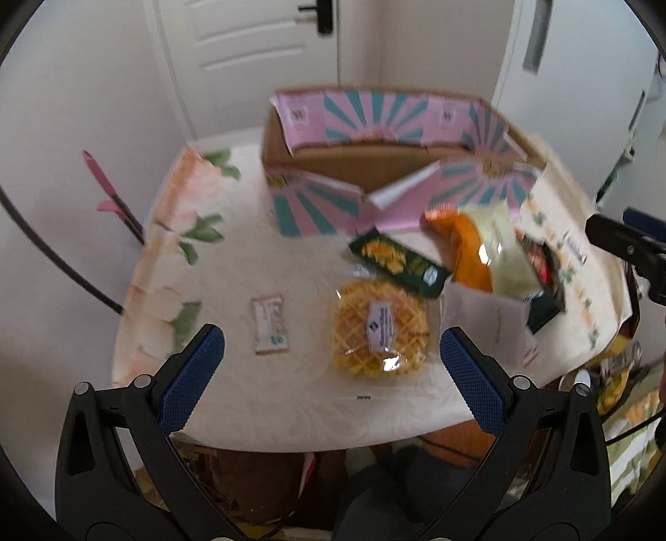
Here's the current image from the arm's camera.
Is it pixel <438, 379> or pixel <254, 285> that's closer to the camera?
Pixel <438, 379>
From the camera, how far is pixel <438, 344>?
Around 20.6 centimetres
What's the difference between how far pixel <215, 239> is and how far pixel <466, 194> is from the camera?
Around 3.8 centimetres
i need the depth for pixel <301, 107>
Around 30.5 centimetres
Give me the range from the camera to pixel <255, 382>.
Around 19.1 centimetres
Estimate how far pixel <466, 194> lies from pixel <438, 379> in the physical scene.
Around 18.5 centimetres
